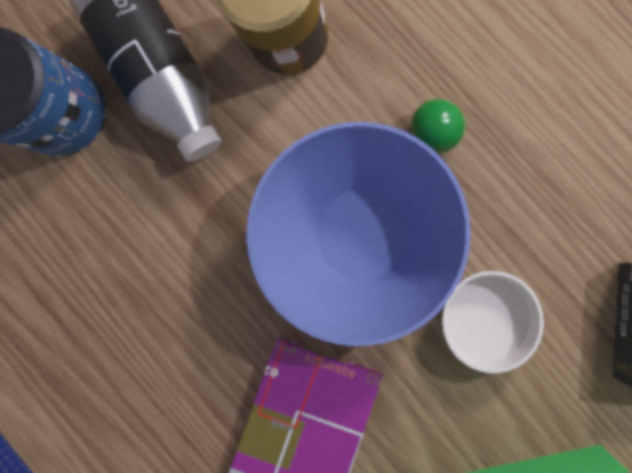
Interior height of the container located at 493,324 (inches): 1 inch
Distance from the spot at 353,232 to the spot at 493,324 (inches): 5 inches
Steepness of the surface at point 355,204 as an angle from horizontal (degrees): 0°
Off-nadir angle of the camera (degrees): 6°
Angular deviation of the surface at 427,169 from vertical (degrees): 23°
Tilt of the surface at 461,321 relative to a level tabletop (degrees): 0°
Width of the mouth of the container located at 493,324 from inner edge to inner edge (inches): 3 inches
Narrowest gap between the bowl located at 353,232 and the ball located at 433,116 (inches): 1 inch
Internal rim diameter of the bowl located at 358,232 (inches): 6 inches
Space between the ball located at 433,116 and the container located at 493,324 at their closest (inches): 4 inches
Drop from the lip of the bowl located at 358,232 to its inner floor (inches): 3 inches
